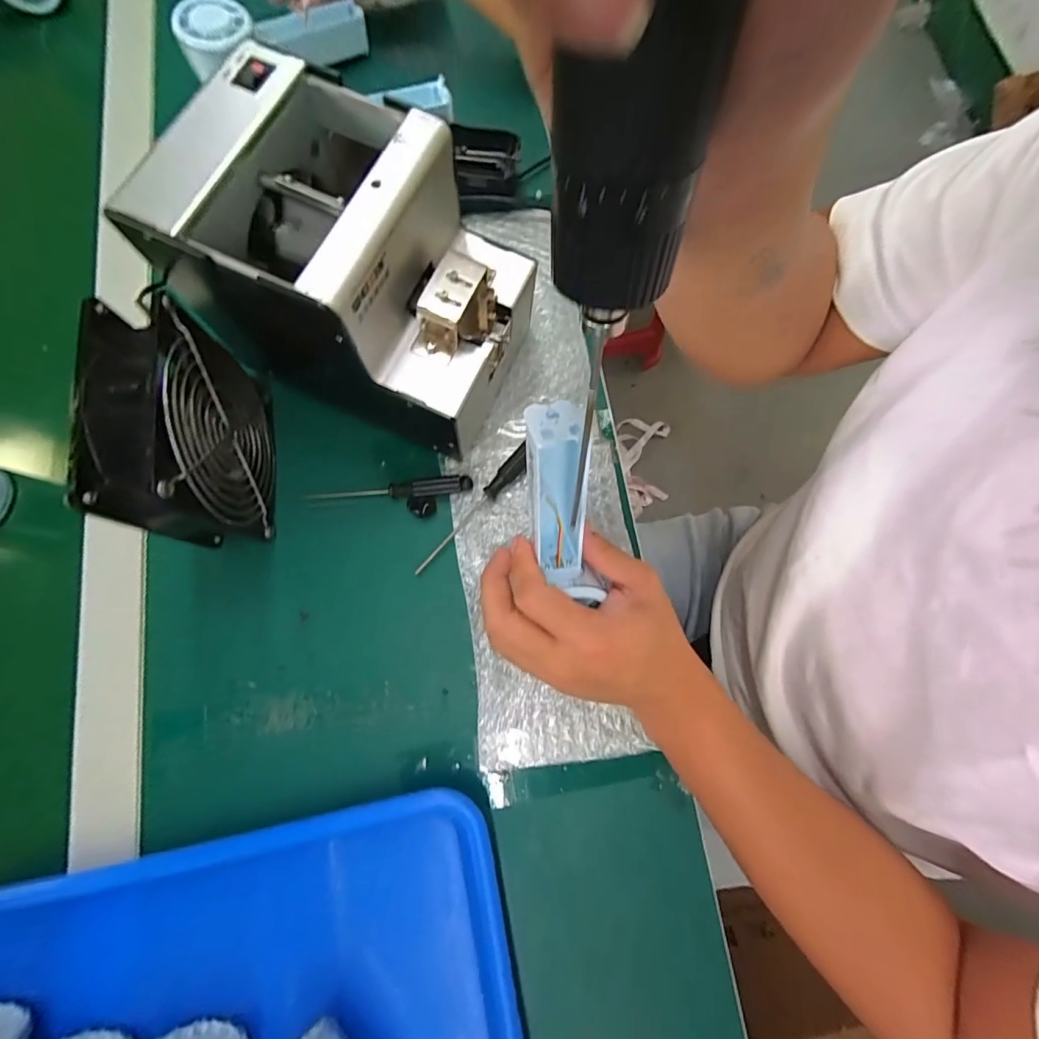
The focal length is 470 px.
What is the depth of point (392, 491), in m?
0.330
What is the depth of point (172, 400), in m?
0.260
